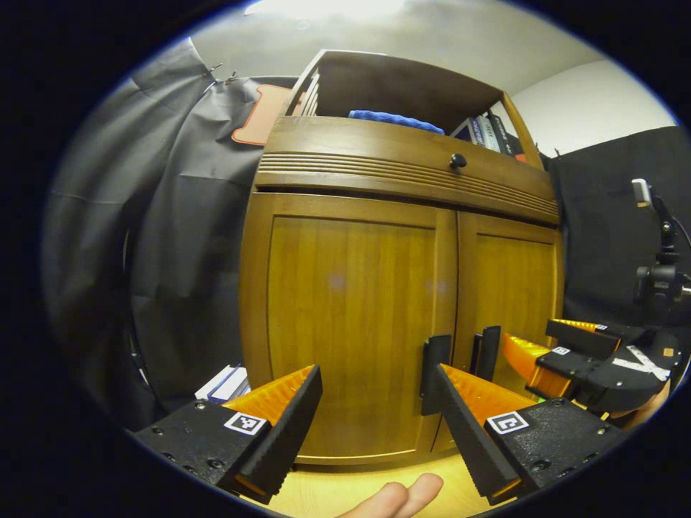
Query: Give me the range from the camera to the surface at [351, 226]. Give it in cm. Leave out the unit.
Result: 26.1
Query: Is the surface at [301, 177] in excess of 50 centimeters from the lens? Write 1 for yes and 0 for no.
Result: 0
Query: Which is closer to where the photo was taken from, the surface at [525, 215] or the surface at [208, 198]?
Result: surface at [525, 215]
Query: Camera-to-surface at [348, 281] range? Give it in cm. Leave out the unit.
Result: 25.5
